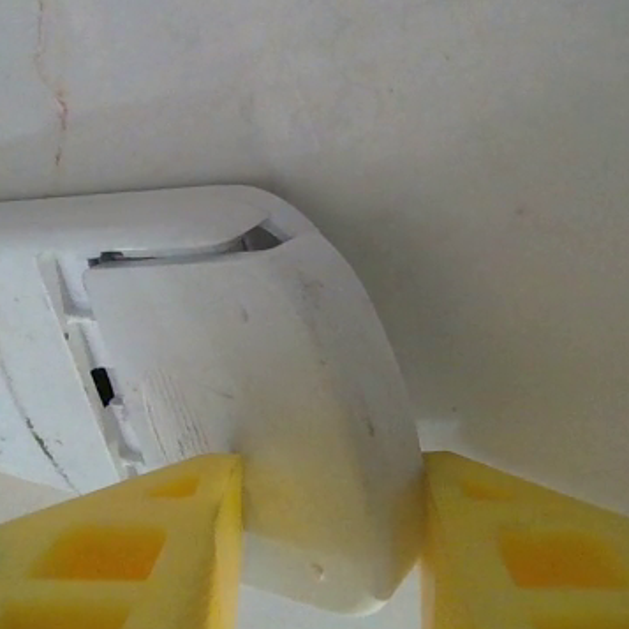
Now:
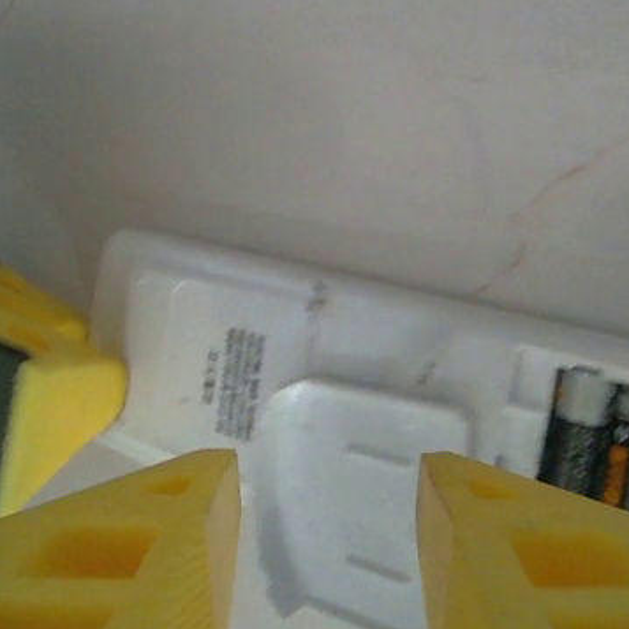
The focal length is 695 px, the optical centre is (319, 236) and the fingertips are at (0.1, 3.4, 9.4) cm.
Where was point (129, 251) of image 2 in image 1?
out of view
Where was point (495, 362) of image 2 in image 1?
[28, 273]
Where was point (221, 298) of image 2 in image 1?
out of view
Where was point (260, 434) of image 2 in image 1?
out of view
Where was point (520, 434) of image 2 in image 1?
[99, 340]
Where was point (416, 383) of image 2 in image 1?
out of view
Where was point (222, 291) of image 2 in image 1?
out of view
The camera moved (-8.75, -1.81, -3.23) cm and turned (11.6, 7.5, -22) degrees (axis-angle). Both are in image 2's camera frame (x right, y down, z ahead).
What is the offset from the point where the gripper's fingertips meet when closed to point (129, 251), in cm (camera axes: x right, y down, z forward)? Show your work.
Same point in image 1: out of view, so can't triangulate
Depth ~ 16.6 cm
Right of the camera = (x - centre x) * depth / focal length = (129 - 319) * 16.6 / 695 = -4.5 cm
Down from the camera = (y - centre y) * depth / focal length = (251 - 236) * 16.6 / 695 = 0.4 cm
From the fingertips = (right, down, depth) - fingertips = (-4.5, 0.4, 16.6) - (0.1, 3.4, 9.4) = (-4.6, -3.0, 7.2) cm
Is that point where the fingertips would close? no
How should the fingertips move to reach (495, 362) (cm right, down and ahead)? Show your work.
Same point in image 1: (28, 273)
Lens distortion: small
Without the rotation = (28, 273) rotated by (-11.6, -7.5, 22) degrees = (-109, 280)
Disparity in x = -109 - 495 = -604 px
Pixels from centre = -109 - 319 = -428 px
Depth = (focal length * move right - pixels from centre * move ahead) / disparity = (695 * (-8.75) - (-428) * (-3.23)) / (-604) = (-6081.25 - 1382.44) / (-604) = -7463.69 / (-604) = 12.4 cm
Right of the camera = (x - centre x) * depth / focal length = (495 - 319) * 12.4 / 695 = 3.1 cm
Down from the camera = (y - centre y) * depth / focal length = (362 - 236) * 12.4 / 695 = 2.2 cm
From the fingertips = (right, down, depth) - fingertips = (3.1, 2.2, 12.4) - (0.1, 3.4, 9.4) = (3.0, -1.2, 3.0) cm
Is that point where the fingertips would close? no
